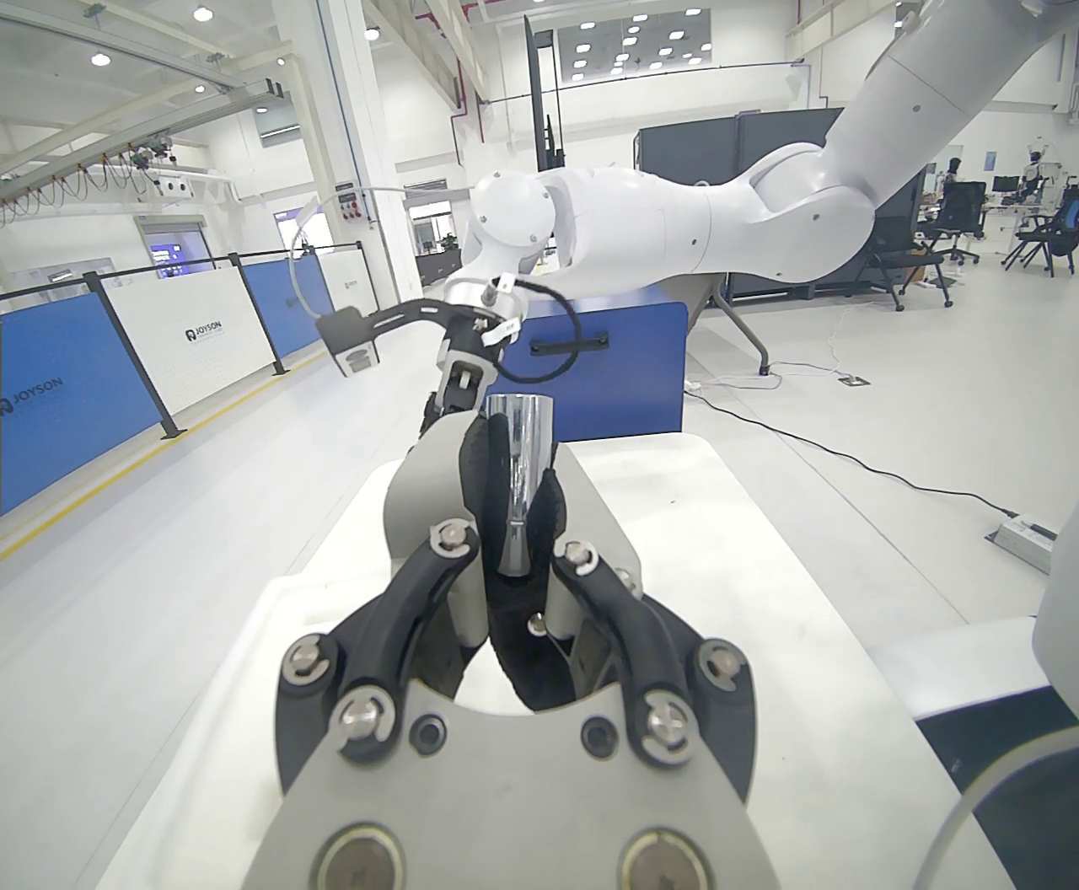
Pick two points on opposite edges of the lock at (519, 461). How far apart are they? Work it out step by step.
Real span ~ 4.9 cm
Edges: (519, 394), (519, 576)
Span in the image = 576 - 394 = 182 px
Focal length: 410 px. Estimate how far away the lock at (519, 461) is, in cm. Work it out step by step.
Distance from the camera = focal length * real span / span in the image = 410 * 4.9 / 182 = 11.0 cm
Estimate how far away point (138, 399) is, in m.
2.738
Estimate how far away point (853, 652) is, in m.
0.326
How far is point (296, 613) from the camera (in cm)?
42.4
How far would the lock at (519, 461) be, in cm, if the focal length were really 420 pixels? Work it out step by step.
Distance from the camera = focal length * real span / span in the image = 420 * 4.9 / 182 = 11.3 cm
